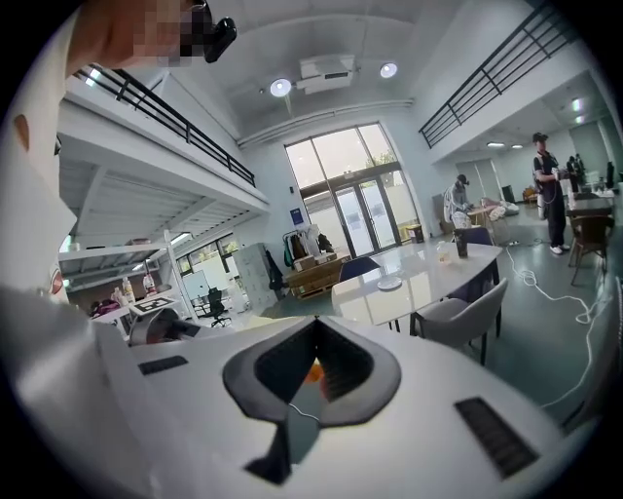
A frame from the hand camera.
(1) Give me the direct distance from pixel (251, 287) to pixel (436, 244).
[a] 315 cm
[b] 536 cm
Solution: [b] 536 cm
(2) Pixel (258, 303) to pixel (181, 190), how far?
[a] 344 cm
[b] 933 cm
[c] 566 cm
Solution: [a] 344 cm
(3) What is the direct line distance between pixel (232, 317) and pixel (212, 138)?
[a] 2096 cm
[b] 474 cm
[c] 996 cm
Solution: [b] 474 cm
(4) Is pixel (371, 280) nearer the camera than pixel (181, 190) is?
[a] Yes
[b] No
Solution: [a] Yes
(5) How far is pixel (212, 138) from where the picture was taken?
[a] 249 cm
[b] 491 cm
[c] 177 cm
[d] 350 cm
Solution: [a] 249 cm
(6) What's the camera depth reading for pixel (436, 244)?
[a] 338 cm
[b] 195 cm
[c] 112 cm
Solution: [a] 338 cm
(7) What depth would a depth sensor at the camera report for pixel (251, 287)?
[a] 400 cm
[b] 185 cm
[c] 40 cm
[d] 85 cm
Solution: [a] 400 cm
